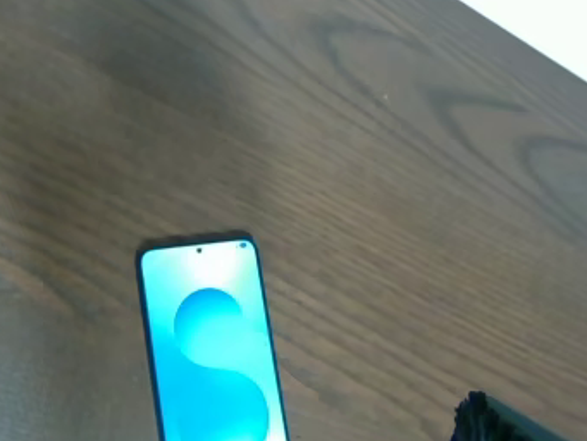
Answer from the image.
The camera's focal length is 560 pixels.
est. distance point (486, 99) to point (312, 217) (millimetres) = 205
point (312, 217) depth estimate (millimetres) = 380
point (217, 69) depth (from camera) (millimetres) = 370
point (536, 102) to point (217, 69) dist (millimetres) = 297
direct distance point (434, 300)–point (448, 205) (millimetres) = 74
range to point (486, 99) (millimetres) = 488
